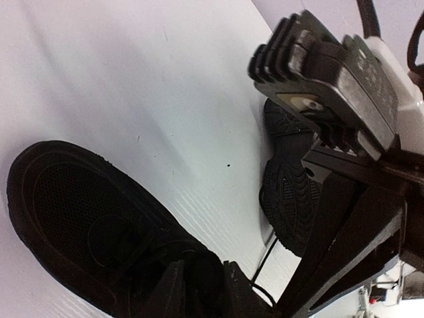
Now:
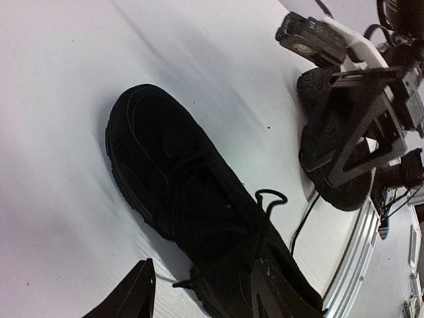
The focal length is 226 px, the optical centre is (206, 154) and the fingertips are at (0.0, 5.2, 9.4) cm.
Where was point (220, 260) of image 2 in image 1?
out of view
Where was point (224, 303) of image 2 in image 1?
out of view
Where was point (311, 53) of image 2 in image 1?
[325, 120]
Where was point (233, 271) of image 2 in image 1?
out of view
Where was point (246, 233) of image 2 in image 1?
out of view
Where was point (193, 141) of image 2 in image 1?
[128, 224]
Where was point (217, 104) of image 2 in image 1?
[169, 139]
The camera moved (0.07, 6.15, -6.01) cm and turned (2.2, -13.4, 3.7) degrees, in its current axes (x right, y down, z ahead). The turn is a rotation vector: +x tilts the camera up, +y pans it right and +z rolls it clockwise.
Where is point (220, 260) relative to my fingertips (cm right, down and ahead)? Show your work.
Match in image 1: out of view, so can't triangulate
Depth by eye ≈ 16.3 cm
Right of the camera ≈ 1.1 cm
Down from the camera ≈ 8.2 cm
Offset = (right, down, depth) - fingertips = (1.1, 8.2, 16.3) - (0.0, 5.2, 9.4) = (1.1, 3.0, 6.9) cm
Between the fingers? no
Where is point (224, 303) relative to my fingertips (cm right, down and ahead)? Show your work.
Match in image 1: out of view, so can't triangulate
Depth by eye ≈ 16.7 cm
Right of the camera ≈ 1.6 cm
Down from the camera ≈ 13.0 cm
Offset = (right, down, depth) - fingertips = (1.6, 13.0, 16.7) - (0.0, 5.2, 9.4) = (1.6, 7.8, 7.3) cm
Between the fingers? no
